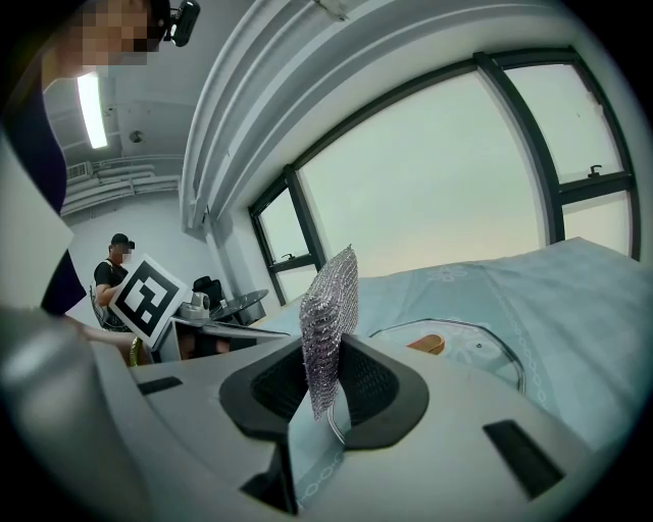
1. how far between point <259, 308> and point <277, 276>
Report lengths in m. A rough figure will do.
0.5
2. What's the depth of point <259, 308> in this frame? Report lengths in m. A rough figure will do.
1.9
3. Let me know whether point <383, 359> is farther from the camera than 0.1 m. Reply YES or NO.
NO
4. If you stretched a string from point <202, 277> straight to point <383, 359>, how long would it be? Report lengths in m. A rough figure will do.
2.8
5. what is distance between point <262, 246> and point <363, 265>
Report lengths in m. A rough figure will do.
1.4
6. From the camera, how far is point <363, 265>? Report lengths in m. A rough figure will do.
1.2
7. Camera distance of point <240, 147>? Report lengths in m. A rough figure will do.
1.1
